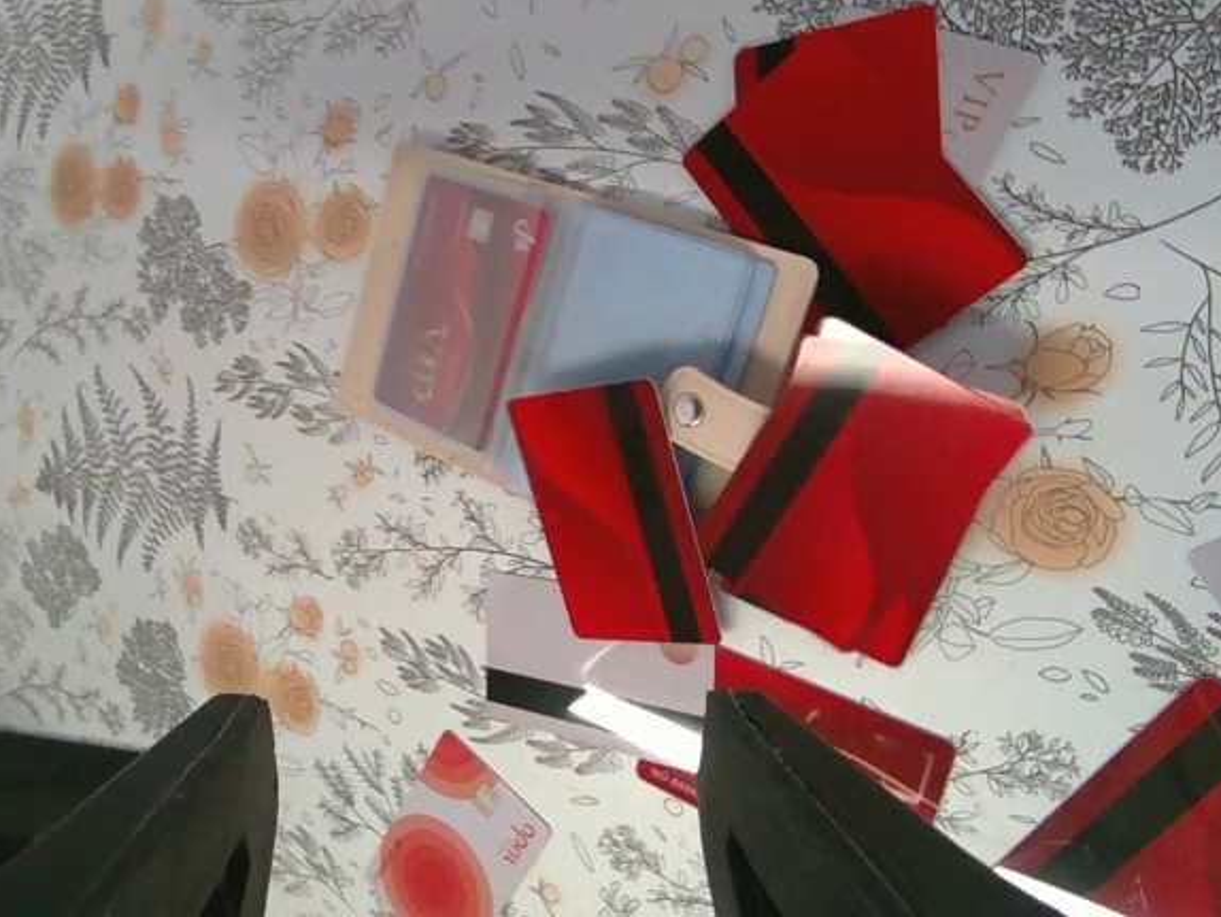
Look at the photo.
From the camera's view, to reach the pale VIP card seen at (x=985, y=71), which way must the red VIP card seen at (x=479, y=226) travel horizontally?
right
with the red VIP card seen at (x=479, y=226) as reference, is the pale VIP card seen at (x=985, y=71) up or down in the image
up
